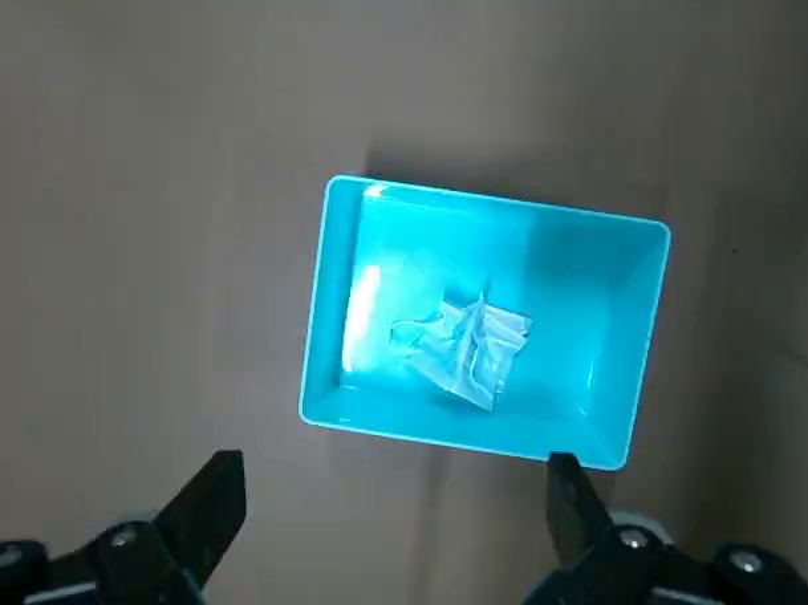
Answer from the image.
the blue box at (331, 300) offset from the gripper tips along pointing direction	0.382 m
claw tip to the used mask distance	0.381 m
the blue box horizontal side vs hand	left
